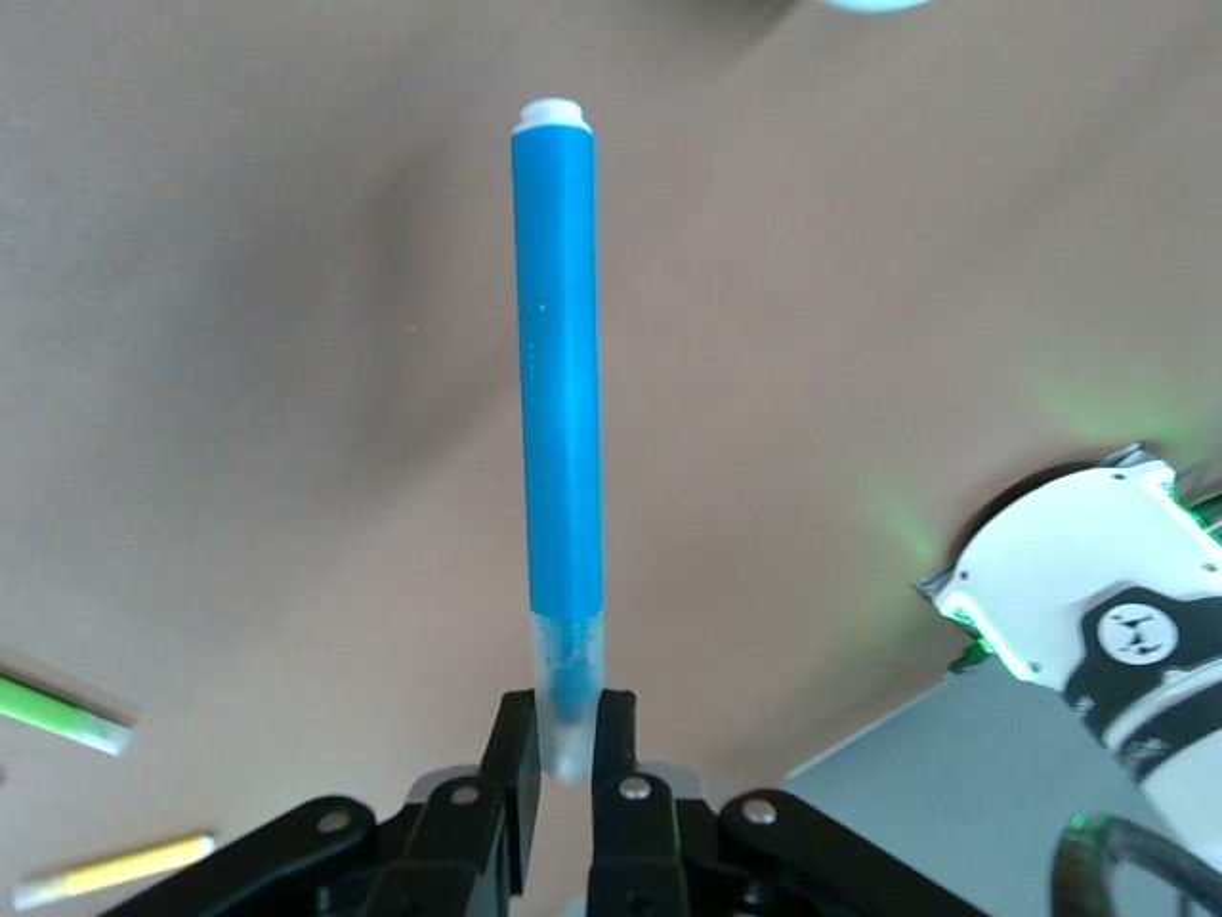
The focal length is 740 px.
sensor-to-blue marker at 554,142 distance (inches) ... 4.8
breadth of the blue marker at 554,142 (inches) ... 0.5
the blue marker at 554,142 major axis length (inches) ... 5.2
